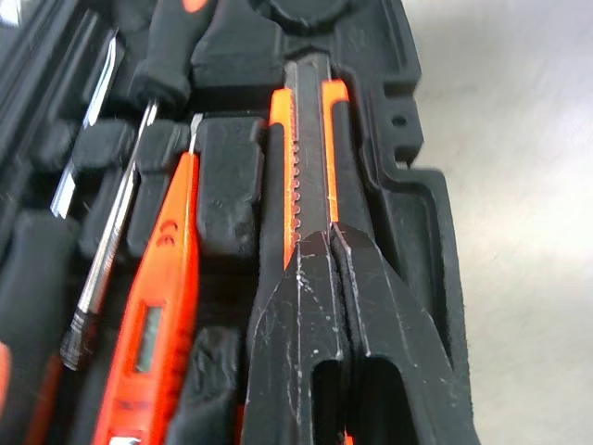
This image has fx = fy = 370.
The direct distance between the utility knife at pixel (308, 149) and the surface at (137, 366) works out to 79 mm.
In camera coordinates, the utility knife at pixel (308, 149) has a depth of 119 mm.
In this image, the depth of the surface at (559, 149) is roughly 131 mm.
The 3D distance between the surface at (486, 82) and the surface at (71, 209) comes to 164 mm.
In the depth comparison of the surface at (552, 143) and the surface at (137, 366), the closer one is the surface at (137, 366).
